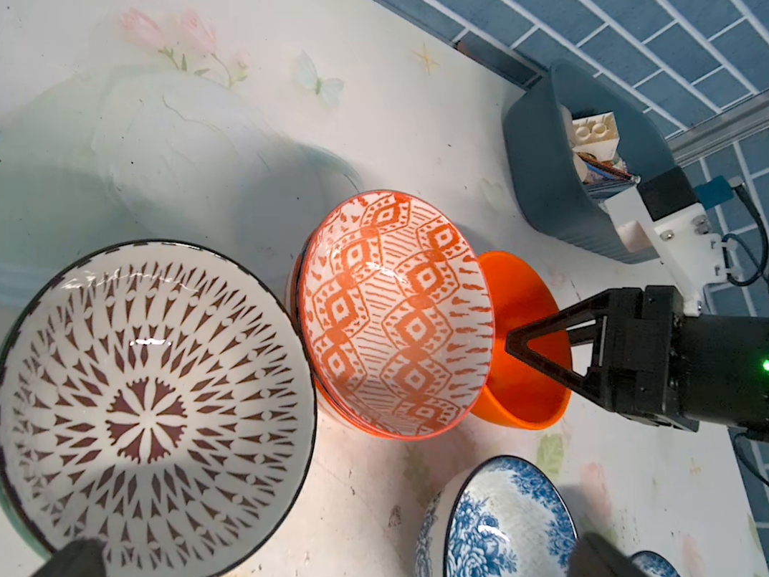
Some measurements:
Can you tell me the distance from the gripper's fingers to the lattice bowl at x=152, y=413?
Approximately 13.9 cm
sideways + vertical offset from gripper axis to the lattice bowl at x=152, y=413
Left: 7.9 cm, down: 5.9 cm
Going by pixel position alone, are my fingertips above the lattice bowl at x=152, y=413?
No
